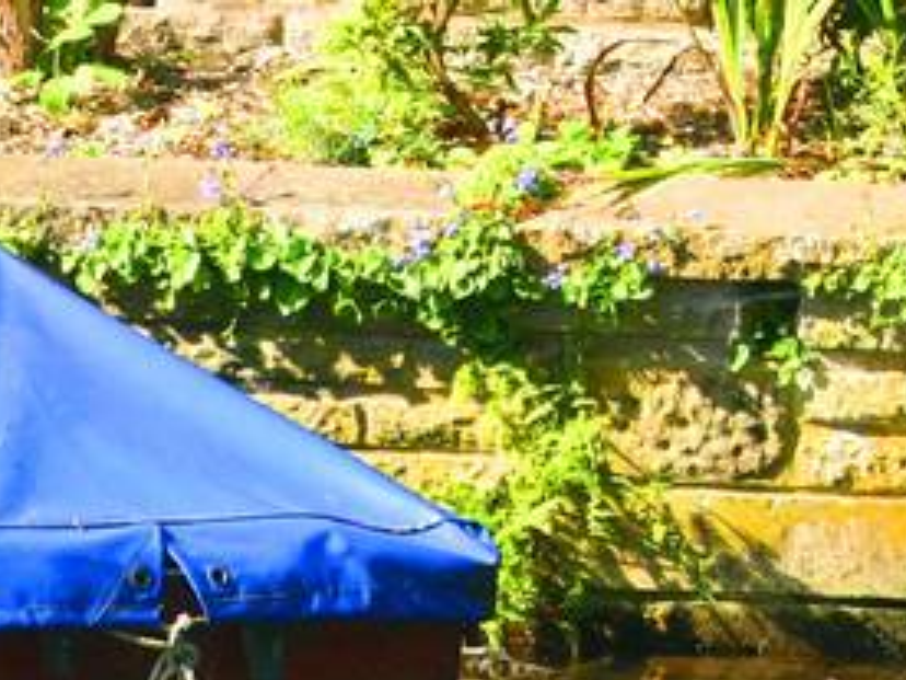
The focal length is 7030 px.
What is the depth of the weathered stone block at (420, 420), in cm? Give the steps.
Edges: (343, 438), (480, 441)
Real span ≈ 30.2 cm
Span in pixels = √((480 - 343)² + (441 - 438)²) = 137 px
Depth = focal length × real span / span in pixels = 7030 × 30.2 / 137 = 1549.7 cm
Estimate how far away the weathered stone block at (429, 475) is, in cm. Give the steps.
Edges: (356, 454), (497, 460)
Real span ≈ 30.9 cm
Span in pixels = √((497 - 356)² + (460 - 454)²) = 141 px
Depth = focal length × real span / span in pixels = 7030 × 30.9 / 141 = 1540.6 cm
